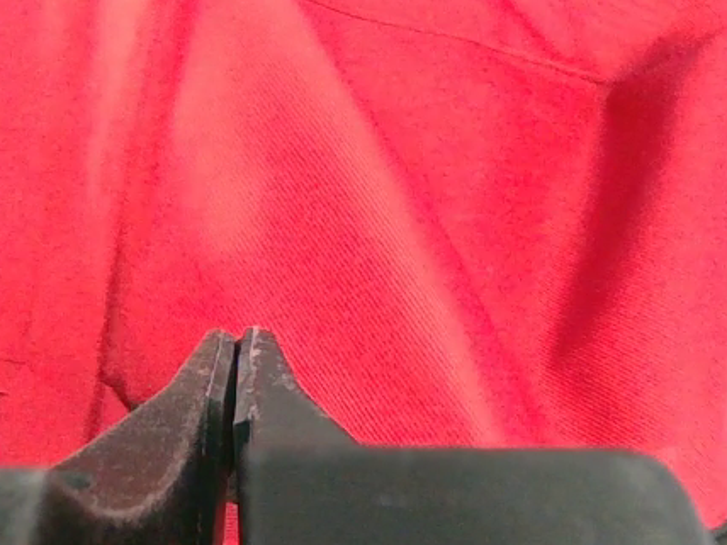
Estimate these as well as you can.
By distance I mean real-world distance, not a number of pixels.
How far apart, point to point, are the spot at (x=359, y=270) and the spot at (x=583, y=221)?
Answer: around 10.2 centimetres
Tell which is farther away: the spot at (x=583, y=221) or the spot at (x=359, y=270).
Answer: the spot at (x=583, y=221)
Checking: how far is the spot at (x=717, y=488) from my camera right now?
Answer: around 23.3 centimetres
